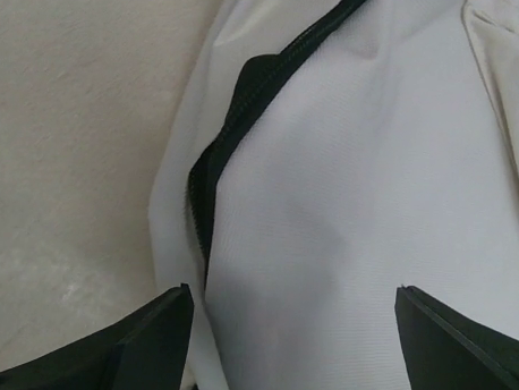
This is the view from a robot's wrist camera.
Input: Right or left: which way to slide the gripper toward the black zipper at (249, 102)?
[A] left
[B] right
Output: [A]
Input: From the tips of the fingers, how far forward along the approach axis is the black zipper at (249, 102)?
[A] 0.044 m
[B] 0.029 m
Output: [B]
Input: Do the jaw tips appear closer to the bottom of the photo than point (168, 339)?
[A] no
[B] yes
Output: [A]
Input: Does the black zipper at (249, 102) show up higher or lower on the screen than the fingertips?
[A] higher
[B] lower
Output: [A]
